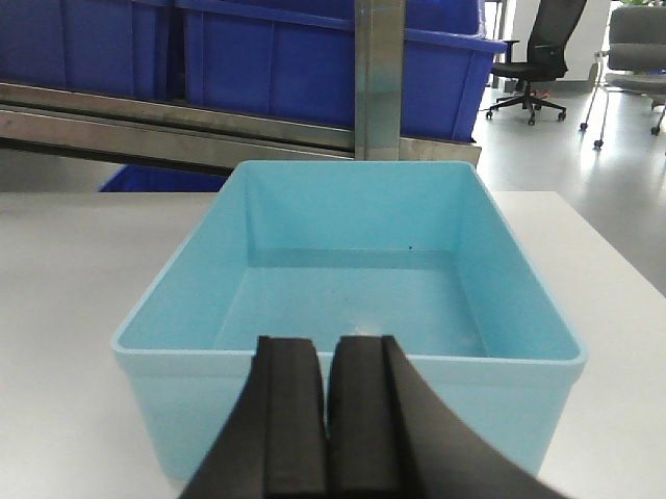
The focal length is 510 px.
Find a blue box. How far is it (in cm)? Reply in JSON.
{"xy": [317, 250], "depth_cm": 55.6}
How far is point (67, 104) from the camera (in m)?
0.731
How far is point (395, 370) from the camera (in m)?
0.096
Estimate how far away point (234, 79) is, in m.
0.743
